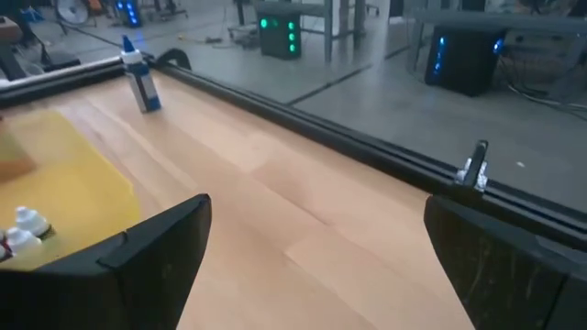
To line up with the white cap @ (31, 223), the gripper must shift left.
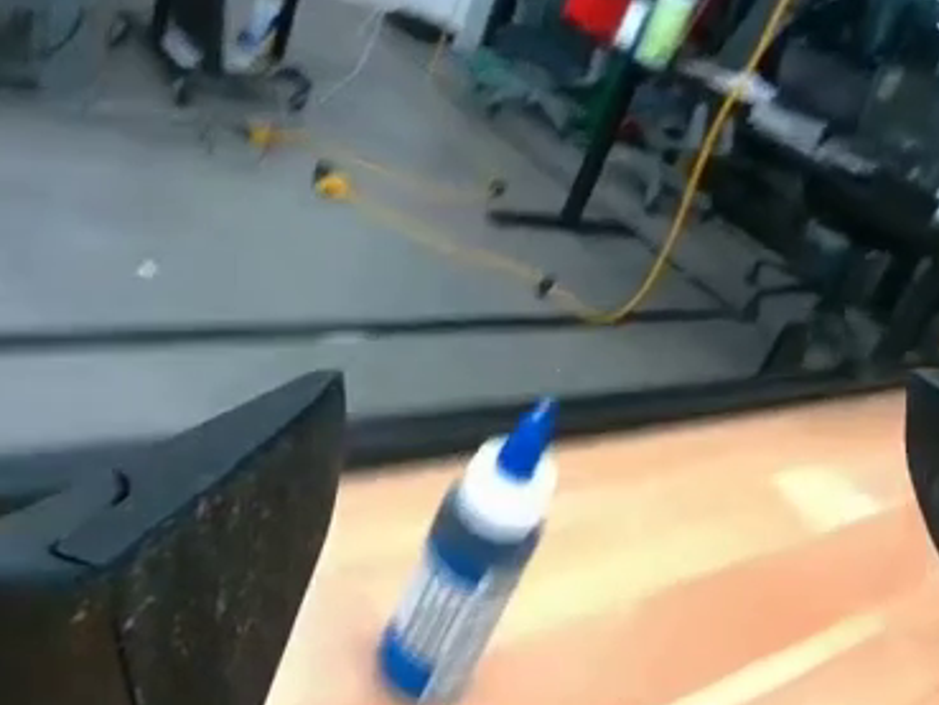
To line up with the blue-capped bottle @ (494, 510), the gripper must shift left.
